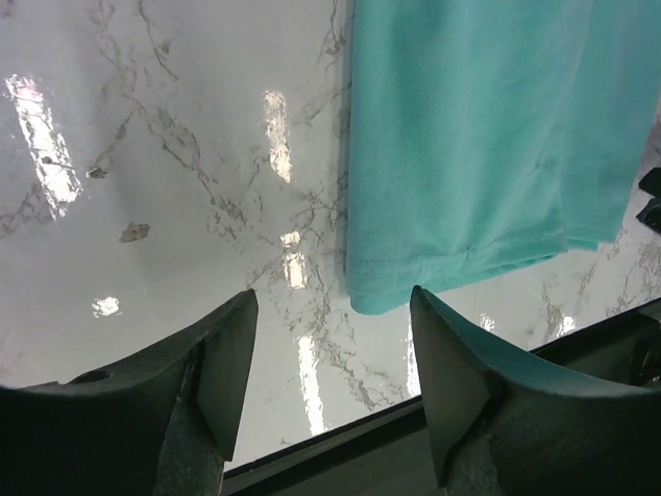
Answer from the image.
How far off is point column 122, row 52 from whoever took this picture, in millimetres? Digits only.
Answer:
131
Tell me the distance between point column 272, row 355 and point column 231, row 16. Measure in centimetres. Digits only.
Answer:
14.4
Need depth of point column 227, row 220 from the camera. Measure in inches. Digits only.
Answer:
6.5
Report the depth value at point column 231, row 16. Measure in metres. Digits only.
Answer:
0.139
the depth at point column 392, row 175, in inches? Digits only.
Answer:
6.9
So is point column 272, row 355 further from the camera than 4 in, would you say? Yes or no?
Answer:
Yes
